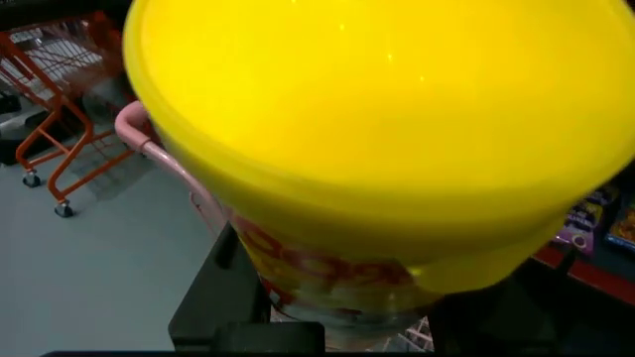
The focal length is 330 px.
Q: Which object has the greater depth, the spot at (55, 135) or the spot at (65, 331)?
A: The spot at (55, 135)
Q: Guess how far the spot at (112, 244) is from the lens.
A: 141 centimetres
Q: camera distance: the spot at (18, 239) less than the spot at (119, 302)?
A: No
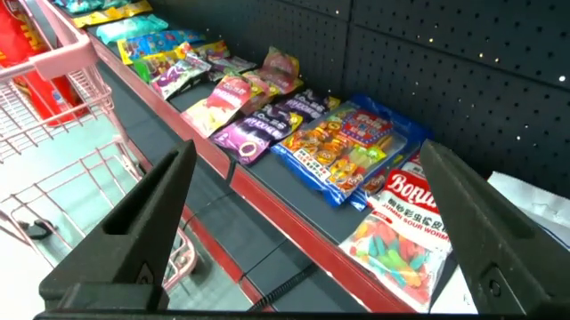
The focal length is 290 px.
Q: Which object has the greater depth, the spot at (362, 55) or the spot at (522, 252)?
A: The spot at (362, 55)
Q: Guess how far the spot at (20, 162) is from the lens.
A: 128 centimetres
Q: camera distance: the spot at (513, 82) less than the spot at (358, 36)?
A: Yes
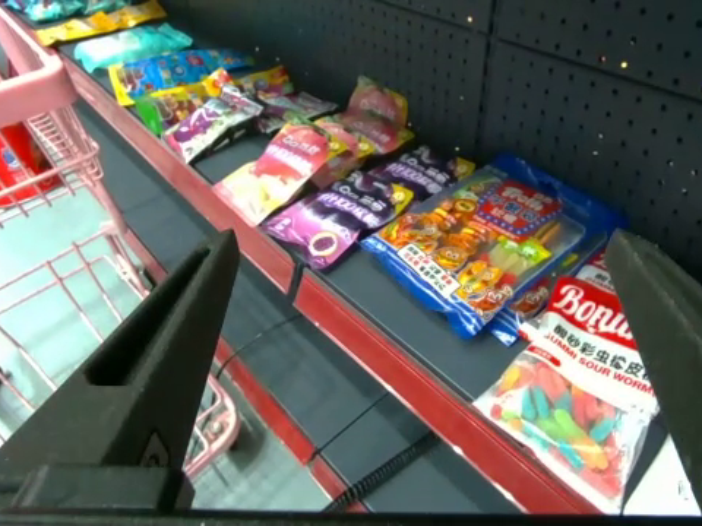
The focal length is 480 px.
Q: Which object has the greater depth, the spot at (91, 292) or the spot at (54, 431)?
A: The spot at (91, 292)
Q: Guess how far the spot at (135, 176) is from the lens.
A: 136 centimetres
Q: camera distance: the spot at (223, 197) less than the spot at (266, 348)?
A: Yes
